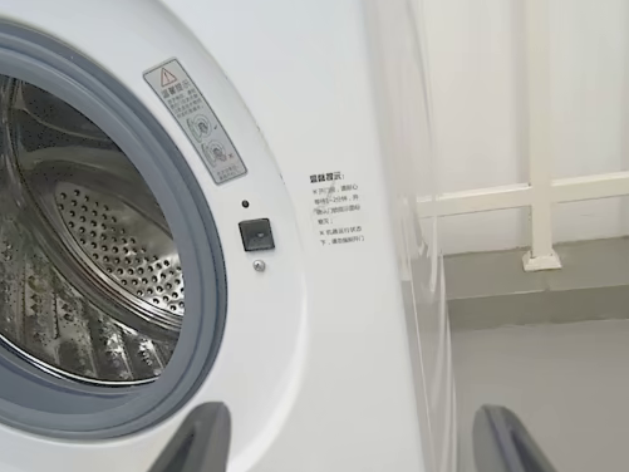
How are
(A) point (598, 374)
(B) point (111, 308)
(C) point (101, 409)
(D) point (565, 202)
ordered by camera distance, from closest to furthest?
1. (C) point (101, 409)
2. (B) point (111, 308)
3. (A) point (598, 374)
4. (D) point (565, 202)

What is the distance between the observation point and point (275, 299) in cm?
42.7

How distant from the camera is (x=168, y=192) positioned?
41.0 centimetres

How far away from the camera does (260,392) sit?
45.5 centimetres

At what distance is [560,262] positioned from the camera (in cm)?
115.5

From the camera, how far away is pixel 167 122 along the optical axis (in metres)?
0.398

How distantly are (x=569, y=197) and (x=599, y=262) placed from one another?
0.501 ft

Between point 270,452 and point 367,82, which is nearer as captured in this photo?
point 367,82

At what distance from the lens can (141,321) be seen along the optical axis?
31.15 inches

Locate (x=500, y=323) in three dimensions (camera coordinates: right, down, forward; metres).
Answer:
(0.347, 0.164, 1.130)

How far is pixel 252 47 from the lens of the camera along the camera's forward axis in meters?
0.355

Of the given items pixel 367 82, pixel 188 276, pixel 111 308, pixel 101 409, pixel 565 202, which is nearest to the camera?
pixel 367 82

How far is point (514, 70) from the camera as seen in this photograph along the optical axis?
1.066m

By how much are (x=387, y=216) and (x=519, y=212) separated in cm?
87.0

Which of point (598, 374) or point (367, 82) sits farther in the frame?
point (598, 374)

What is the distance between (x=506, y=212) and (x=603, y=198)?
7.62 inches

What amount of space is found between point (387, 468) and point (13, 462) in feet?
1.126

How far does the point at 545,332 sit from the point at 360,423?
30.98 inches

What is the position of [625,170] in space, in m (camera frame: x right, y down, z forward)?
(0.554, -0.117, 1.099)

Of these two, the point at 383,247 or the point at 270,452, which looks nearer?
the point at 383,247

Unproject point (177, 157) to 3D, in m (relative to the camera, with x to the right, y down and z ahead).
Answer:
(-0.088, -0.049, 0.408)

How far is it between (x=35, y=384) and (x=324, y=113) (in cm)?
37.7

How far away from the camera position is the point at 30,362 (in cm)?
57.6
